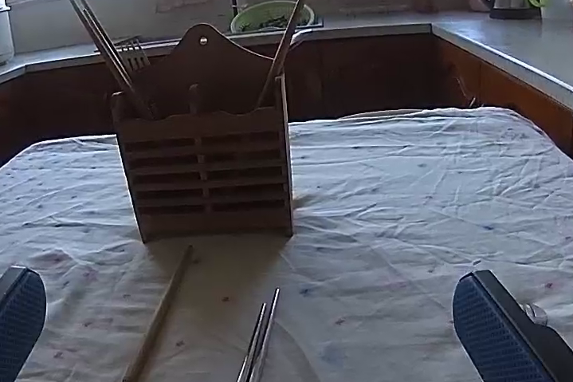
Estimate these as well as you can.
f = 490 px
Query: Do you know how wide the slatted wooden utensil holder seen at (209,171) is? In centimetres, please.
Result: 14.7 cm
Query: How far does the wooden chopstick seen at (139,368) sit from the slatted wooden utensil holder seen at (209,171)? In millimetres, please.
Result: 188 mm
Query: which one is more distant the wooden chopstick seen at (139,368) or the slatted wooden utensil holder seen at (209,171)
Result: The slatted wooden utensil holder
